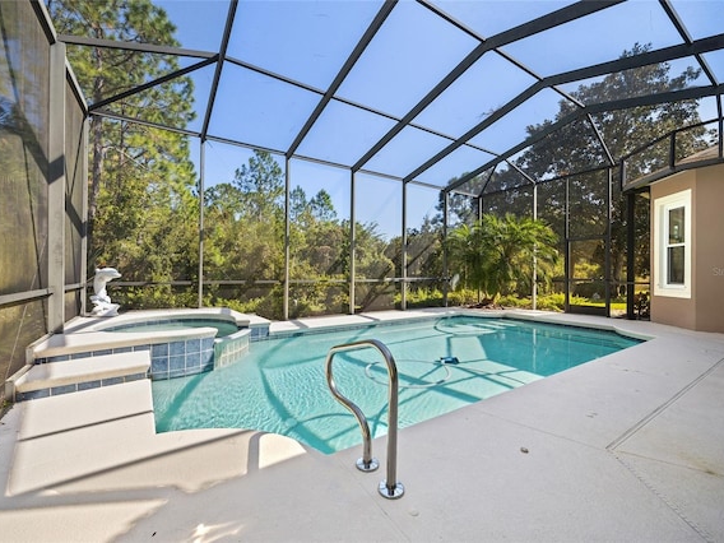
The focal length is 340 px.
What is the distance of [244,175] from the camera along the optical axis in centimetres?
773

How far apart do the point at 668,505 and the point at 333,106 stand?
691cm

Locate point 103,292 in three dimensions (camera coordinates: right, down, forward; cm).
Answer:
(-450, 37, 568)

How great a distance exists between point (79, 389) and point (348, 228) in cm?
665

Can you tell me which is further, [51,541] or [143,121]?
[143,121]

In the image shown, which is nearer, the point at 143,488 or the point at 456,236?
the point at 143,488

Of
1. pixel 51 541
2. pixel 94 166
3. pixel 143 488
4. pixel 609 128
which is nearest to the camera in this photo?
pixel 51 541

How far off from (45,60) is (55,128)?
739 millimetres

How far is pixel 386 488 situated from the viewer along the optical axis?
64.4 inches

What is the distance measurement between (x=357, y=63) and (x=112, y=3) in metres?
3.97

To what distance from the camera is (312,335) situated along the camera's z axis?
6.94 meters

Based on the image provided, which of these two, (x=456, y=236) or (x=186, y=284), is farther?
(x=456, y=236)

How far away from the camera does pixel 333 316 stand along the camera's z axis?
8.60 m

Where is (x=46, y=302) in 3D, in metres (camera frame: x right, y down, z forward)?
(-3.67, 0.36, 3.77)

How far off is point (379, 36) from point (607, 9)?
3.32 m

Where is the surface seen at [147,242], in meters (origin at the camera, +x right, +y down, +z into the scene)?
(-4.37, -0.58, 6.66)

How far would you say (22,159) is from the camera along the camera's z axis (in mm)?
3056

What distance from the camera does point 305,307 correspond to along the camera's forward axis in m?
8.36

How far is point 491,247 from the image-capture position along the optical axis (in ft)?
32.0

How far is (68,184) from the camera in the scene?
4.71 m

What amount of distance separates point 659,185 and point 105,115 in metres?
11.2

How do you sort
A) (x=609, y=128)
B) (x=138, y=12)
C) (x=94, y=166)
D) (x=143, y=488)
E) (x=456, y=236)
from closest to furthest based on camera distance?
(x=143, y=488)
(x=138, y=12)
(x=94, y=166)
(x=609, y=128)
(x=456, y=236)

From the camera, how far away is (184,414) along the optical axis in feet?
10.8
